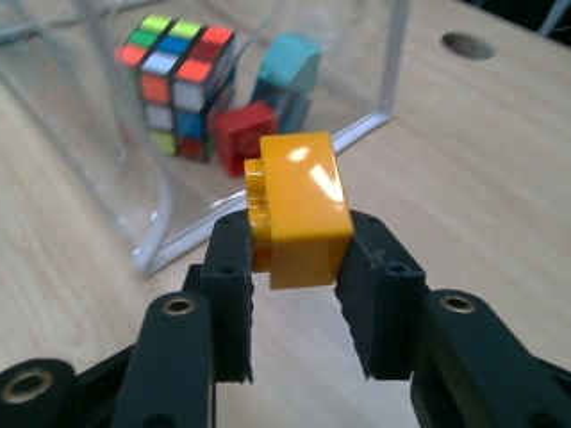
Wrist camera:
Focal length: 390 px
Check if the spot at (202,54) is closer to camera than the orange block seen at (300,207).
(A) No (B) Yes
A
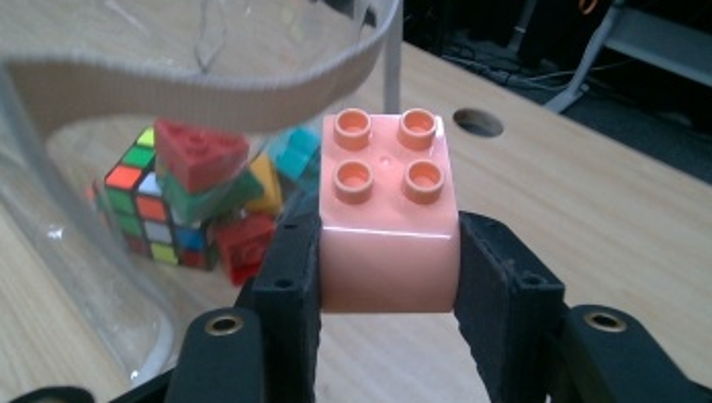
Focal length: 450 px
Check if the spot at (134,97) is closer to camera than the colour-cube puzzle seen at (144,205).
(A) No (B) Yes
B
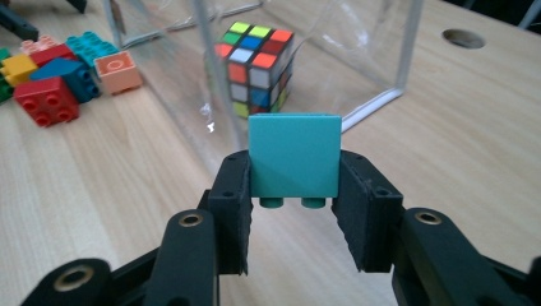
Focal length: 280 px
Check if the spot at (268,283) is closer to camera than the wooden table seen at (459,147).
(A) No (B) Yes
B
